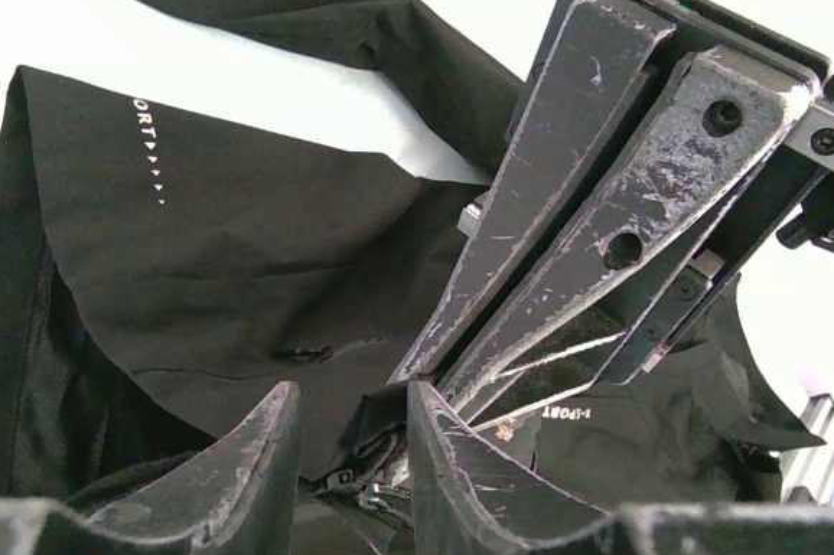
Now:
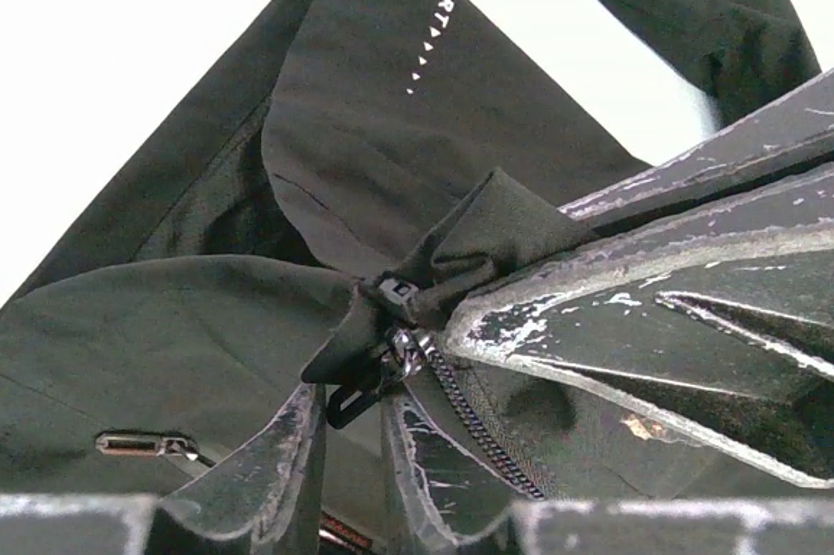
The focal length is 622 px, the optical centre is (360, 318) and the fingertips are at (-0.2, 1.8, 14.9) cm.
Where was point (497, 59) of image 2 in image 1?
[210, 138]
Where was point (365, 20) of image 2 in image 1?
[91, 165]
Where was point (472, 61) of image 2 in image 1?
[192, 150]
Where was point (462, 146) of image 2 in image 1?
[237, 231]
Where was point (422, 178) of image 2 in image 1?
[224, 278]
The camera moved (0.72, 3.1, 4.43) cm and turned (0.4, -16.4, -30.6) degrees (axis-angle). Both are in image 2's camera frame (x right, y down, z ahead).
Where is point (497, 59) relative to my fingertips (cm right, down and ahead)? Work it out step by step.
Match in image 1: (210, 138)
Lens distortion: small
Corrected for the turn = (210, 138) rotated by (-0.4, 16.4, 30.6) degrees = (493, 139)
Disparity in y = 139 - 59 = 80 px
Pixels from centre = 139 - 318 = -179 px
Depth = (focal length · move down - pixels from centre · move ahead) / disparity = (622 · 3.1 - (-179) · 4.43) / 80 = (1928.2 - (-792.97)) / 80 = 2721.17 / 80 = 34.0 cm
Right of the camera = (x - centre x) · depth / focal length = (497 - 360) · 34.0 / 622 = 7.5 cm
Down from the camera = (y - centre y) · depth / focal length = (59 - 318) · 34.0 / 622 = -14.2 cm
From the fingertips = (right, down, depth) - fingertips = (7.5, -14.2, 34.0) - (-0.2, 1.8, 14.9) = (7.7, -16.0, 19.1) cm
Between the fingers? no
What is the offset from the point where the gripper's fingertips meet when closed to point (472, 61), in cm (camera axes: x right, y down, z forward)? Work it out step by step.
Match in image 1: (192, 150)
Lens distortion: small
Corrected for the turn = (192, 150) rotated by (-0.4, 16.4, 30.6) degrees = (471, 142)
Disparity in y = 142 - 61 = 81 px
Pixels from centre = 142 - 318 = -176 px
Depth = (focal length · move down - pixels from centre · move ahead) / disparity = (622 · 3.1 - (-176) · 4.43) / 81 = (1928.2 - (-779.68)) / 81 = 2707.88 / 81 = 33.4 cm
Right of the camera ≈ 6.1 cm
Down from the camera ≈ -14.0 cm
From the fingertips = (right, down, depth) - fingertips = (6.1, -14.0, 33.4) - (-0.2, 1.8, 14.9) = (6.3, -15.8, 18.5) cm
Between the fingers? no
